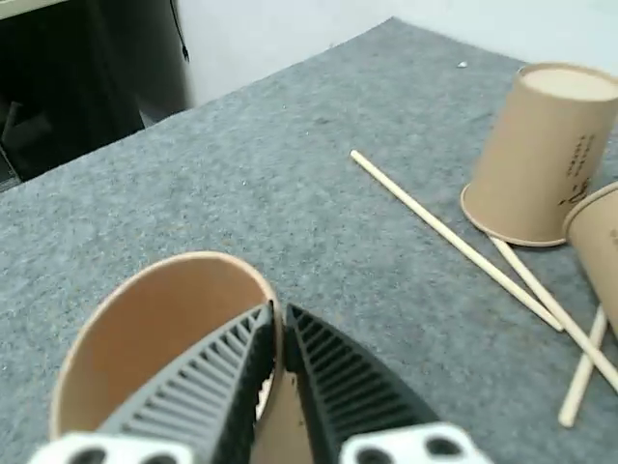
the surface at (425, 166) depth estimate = 12.8 inches
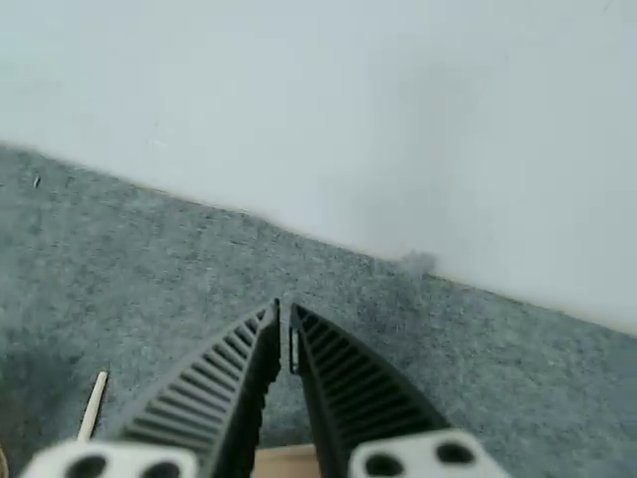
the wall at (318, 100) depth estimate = 10.3 inches
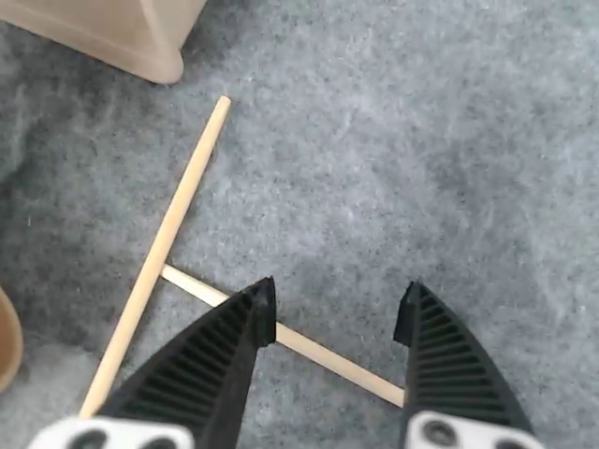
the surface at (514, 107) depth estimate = 6.6 inches
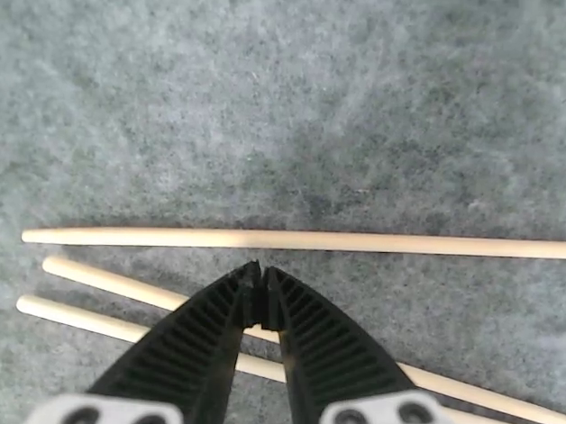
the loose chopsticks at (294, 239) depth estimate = 5.0 inches
